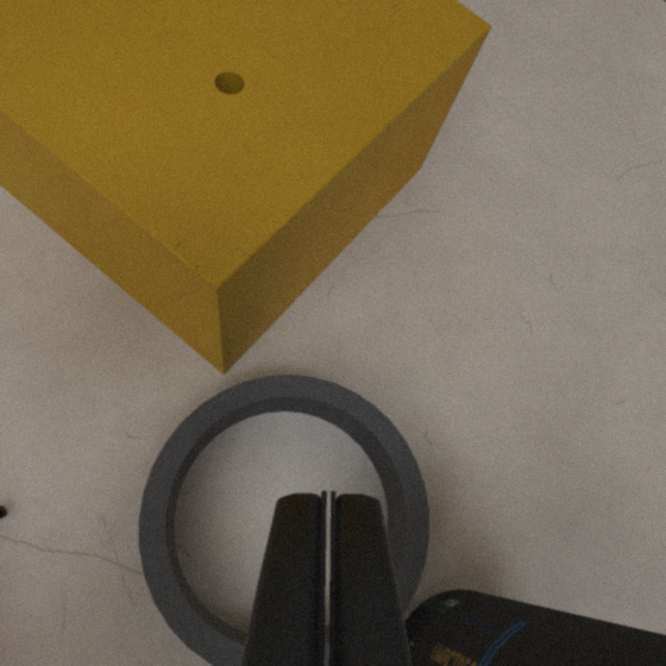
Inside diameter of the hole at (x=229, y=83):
0.9 cm
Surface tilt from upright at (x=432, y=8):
90 degrees
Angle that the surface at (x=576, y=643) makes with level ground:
90 degrees
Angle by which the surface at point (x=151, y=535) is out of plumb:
90 degrees
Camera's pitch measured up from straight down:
23 degrees
